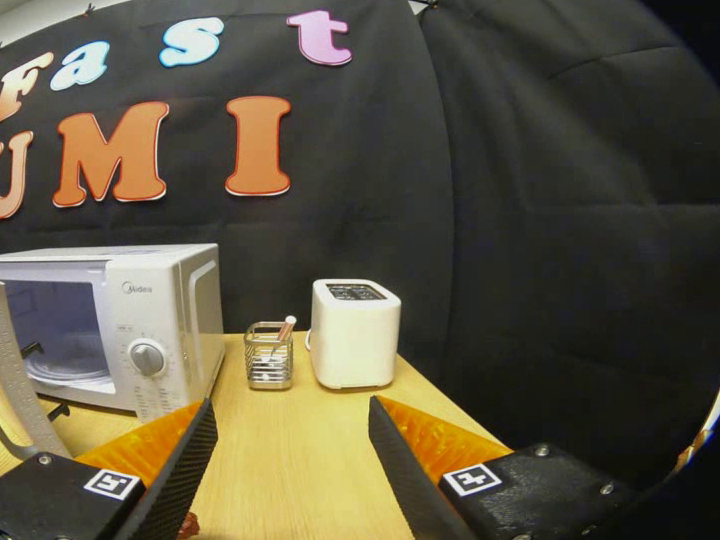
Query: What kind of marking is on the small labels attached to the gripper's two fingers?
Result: They carry square black-and-white marker patterns.
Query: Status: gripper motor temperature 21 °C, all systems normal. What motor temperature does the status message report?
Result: The gripper motor temperature is reported as 21 °C.
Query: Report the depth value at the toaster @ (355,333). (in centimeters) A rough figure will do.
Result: 43 cm
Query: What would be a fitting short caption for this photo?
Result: Gripper facing a kitchen-style tabletop
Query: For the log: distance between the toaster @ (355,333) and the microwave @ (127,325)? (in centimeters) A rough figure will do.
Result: 29 cm
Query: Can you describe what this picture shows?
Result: A two-fingered gripper points toward a light wooden table holding a white microwave, a metal wire basket and a white boxy appliance, with colorful letters on a black cloth backdrop behind.
